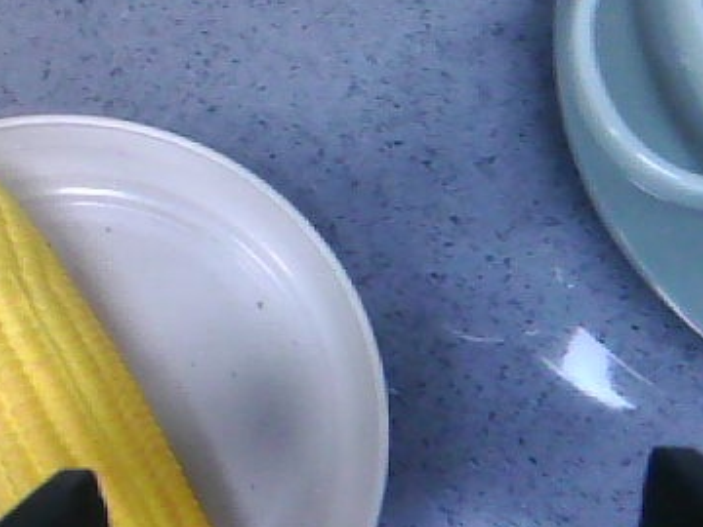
Figure out whether point x=559, y=125 or point x=700, y=307 is nearer the camera.
Closer: point x=700, y=307
Figure out whether point x=516, y=297 or point x=594, y=81 is nearer the camera.
Closer: point x=594, y=81
Figure out whether point x=92, y=352 or point x=20, y=112 is nearer the camera.
Closer: point x=92, y=352
please estimate depth for point x=537, y=416
Depth: 326 millimeters.
how far between point x=92, y=352 and point x=594, y=81
They're about 153 millimeters apart.
